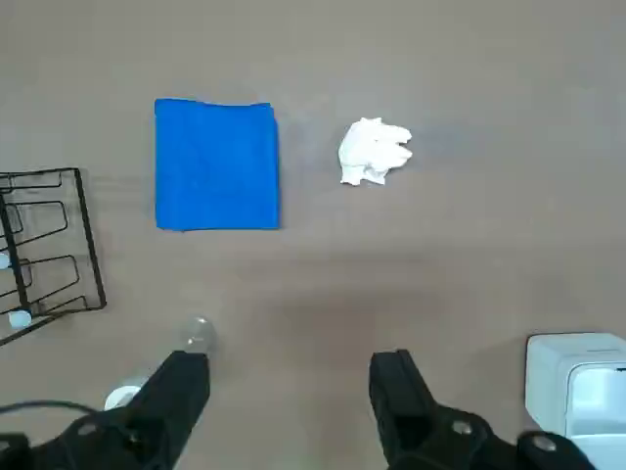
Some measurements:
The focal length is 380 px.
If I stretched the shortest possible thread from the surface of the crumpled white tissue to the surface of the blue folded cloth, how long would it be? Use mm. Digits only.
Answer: 90
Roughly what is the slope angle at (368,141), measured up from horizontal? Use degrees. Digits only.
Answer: 4
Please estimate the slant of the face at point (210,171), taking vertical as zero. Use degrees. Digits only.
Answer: 88
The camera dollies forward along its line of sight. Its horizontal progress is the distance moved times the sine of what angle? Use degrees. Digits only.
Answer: 8
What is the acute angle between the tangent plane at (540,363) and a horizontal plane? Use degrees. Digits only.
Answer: 87
